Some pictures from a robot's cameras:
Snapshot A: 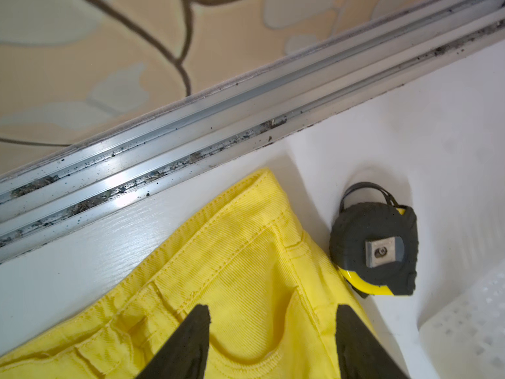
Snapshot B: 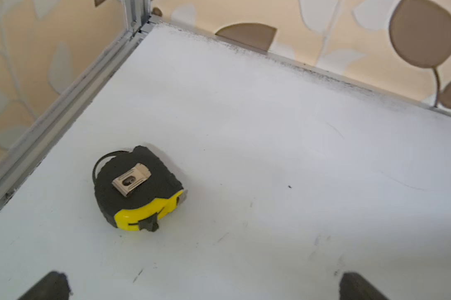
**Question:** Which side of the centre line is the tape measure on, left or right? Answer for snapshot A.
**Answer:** Right.

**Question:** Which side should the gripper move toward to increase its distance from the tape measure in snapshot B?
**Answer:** Right.

